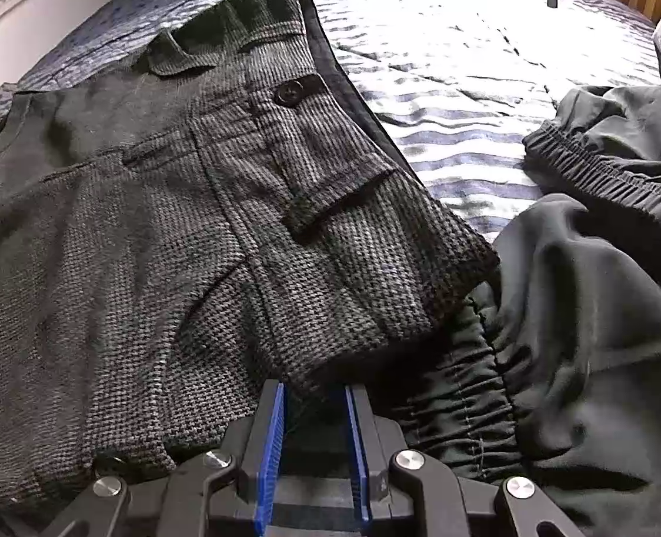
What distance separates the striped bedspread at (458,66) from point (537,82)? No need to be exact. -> It comes to 0.06 m.
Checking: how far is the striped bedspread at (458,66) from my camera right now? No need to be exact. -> The striped bedspread at (458,66) sits about 0.23 m away.
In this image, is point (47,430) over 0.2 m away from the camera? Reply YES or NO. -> NO
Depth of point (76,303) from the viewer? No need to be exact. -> It's about 0.15 m away.
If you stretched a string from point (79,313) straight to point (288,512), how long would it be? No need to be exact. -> 0.14 m
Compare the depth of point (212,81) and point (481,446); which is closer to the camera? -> Point (481,446).
